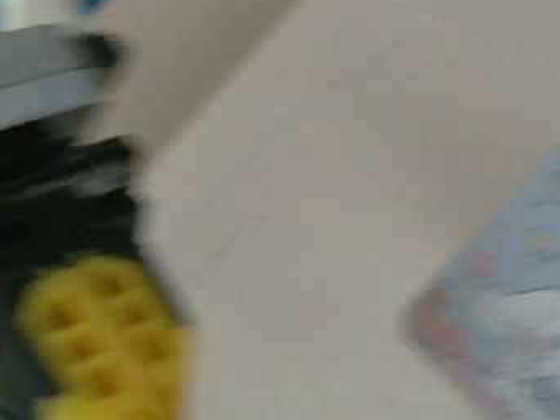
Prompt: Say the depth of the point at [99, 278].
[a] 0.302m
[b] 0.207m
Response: [b]

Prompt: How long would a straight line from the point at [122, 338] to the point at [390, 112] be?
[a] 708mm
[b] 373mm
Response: [b]

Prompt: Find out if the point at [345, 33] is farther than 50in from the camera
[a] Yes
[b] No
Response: [b]

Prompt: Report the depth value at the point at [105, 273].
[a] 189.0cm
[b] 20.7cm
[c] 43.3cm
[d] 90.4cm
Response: [b]

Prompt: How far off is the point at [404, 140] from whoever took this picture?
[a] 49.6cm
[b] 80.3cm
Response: [a]

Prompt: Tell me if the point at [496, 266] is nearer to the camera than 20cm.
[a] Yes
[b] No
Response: [b]

